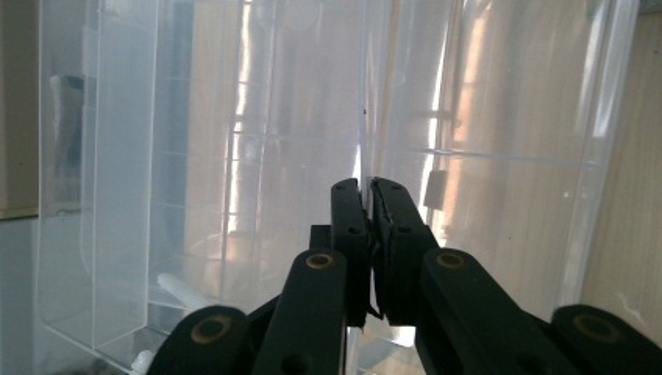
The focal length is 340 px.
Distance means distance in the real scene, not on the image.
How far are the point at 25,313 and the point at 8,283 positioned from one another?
11.4 centimetres

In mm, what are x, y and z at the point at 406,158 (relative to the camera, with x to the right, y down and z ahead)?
(65, -24, 292)

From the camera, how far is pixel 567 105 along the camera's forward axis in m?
0.233

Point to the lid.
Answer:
(359,160)

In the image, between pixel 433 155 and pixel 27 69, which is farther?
pixel 27 69

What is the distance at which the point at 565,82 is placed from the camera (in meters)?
0.232

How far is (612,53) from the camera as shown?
22.0cm

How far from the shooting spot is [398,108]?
0.291 m

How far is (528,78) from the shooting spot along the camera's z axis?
243 millimetres

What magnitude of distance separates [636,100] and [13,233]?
4.605 ft

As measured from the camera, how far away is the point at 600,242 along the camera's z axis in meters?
0.231

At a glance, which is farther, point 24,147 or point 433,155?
point 24,147

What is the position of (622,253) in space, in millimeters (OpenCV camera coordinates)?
(195, 45, 226)

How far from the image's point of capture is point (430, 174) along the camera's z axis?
0.286m

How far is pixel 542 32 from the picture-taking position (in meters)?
0.236

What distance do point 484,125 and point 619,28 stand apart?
3.85 inches

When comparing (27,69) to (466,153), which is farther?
(27,69)

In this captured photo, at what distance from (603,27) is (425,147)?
0.138 m
